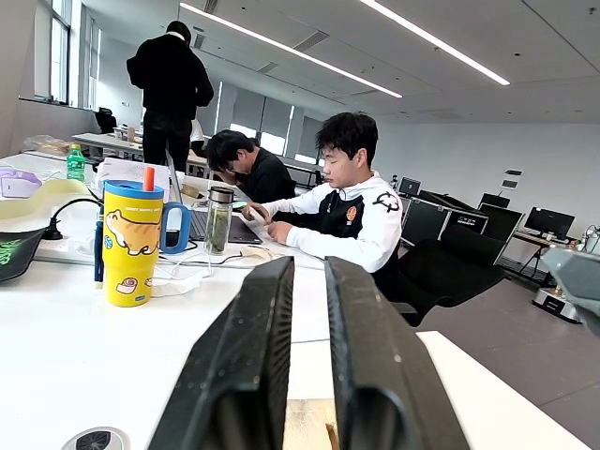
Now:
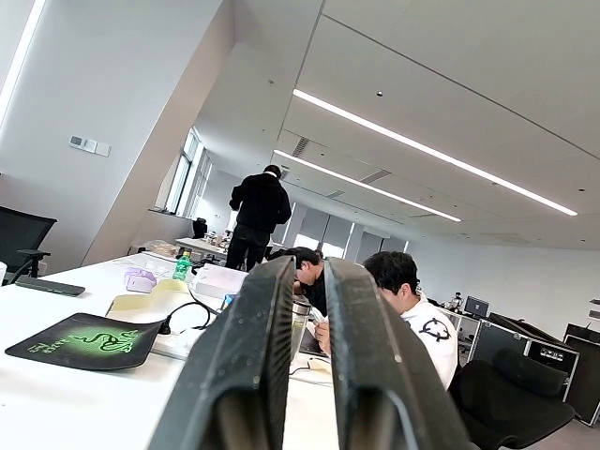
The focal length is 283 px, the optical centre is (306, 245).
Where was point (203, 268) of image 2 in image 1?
[104, 163]
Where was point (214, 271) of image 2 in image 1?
[118, 166]
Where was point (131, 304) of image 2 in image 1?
[10, 211]
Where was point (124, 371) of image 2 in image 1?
[1, 285]
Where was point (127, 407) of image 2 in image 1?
[8, 321]
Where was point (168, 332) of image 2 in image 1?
[58, 237]
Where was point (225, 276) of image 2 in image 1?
[134, 171]
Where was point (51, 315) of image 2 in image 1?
out of view
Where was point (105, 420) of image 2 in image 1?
out of view
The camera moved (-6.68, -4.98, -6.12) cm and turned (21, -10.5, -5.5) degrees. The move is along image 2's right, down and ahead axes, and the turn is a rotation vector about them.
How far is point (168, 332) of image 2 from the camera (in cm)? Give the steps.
Match in image 1: (58, 237)
Lens distortion: small
With the camera's turn undone = (58, 237) rotated by (-21, 10.5, 5.5) degrees = (127, 319)
Parallax in x = 127 - 168 = -41 px
Pixels from centre = 127 - 306 = -179 px
Depth = (focal length * move right - pixels from centre * move ahead) / parallax = (283 * (-6.68) - (-179) * (-6.12)) / (-41) = (-1890.44 - 1095.48) / (-41) = -2985.92 / (-41) = 72.8 cm
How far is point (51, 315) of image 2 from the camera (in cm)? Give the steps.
Match in image 1: out of view, so can't triangulate
Depth: about 69.2 cm
